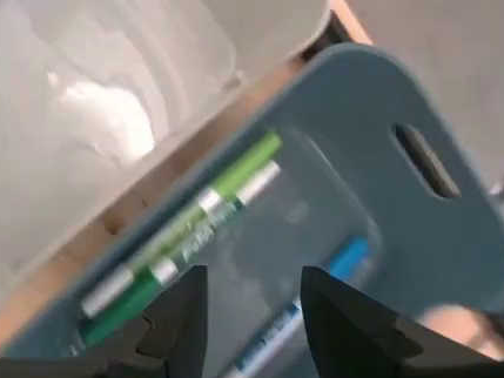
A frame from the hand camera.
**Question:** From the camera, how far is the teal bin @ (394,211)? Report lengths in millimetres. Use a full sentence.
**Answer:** Seen from the camera, the teal bin @ (394,211) lies at a depth of 208 mm.

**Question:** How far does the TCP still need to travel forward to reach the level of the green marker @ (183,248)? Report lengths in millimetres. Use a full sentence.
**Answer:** Depth-wise, along the approach, the green marker @ (183,248) lies in front of the fingers by 83 mm.

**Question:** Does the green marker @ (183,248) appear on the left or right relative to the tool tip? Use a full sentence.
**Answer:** Aligning the TCP with the green marker @ (183,248) requires a shift to the left.

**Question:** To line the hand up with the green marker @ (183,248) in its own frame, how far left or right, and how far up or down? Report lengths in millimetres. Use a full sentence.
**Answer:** To line the gripper up with the green marker @ (183,248) in its own frame, it should move 29 mm to the left and 30 mm down.

